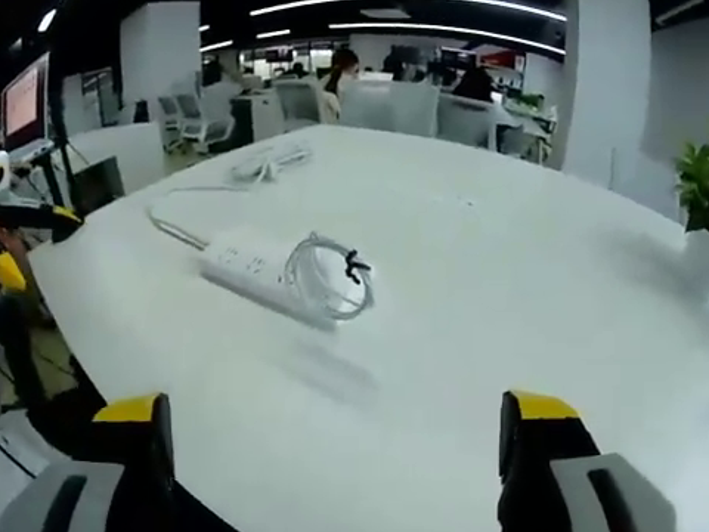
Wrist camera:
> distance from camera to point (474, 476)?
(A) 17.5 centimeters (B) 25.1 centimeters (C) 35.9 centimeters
A
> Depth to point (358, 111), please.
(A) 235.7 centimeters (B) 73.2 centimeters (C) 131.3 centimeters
C
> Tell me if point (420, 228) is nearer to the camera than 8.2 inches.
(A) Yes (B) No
B
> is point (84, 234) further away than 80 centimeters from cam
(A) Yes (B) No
B
